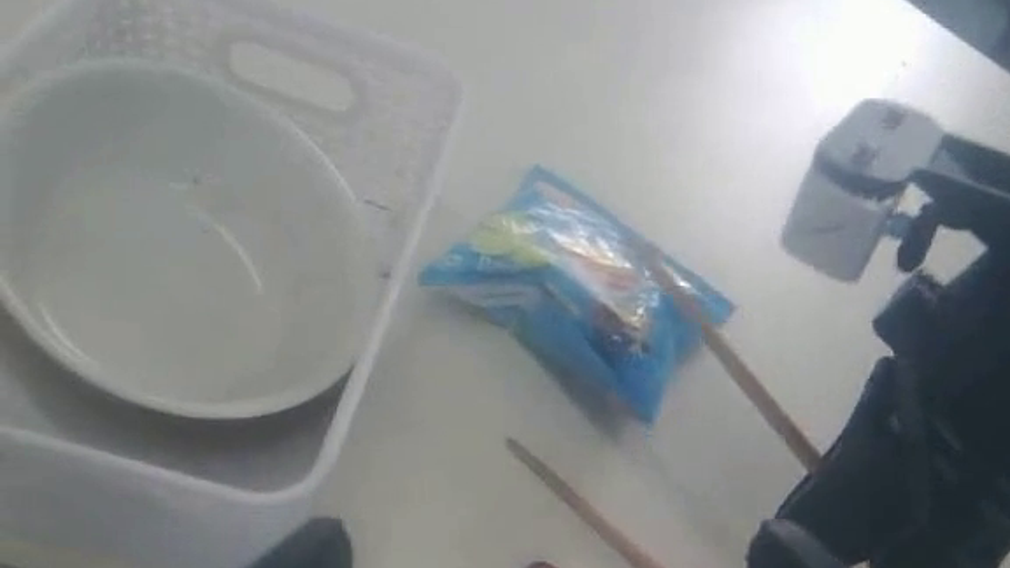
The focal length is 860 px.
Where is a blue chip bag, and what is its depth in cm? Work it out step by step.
Pixel: (551, 265)
Opposite edges: (481, 224), (685, 354)
Apparent size = √((685 − 481)² + (354 − 224)²) = 242 px
Real size ≈ 11.3 cm
Distance = focal length × real size ÷ apparent size = 860 × 11.3 ÷ 242 = 40.2 cm
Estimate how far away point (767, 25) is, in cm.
65.8
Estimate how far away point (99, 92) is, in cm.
28.8
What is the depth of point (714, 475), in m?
0.401
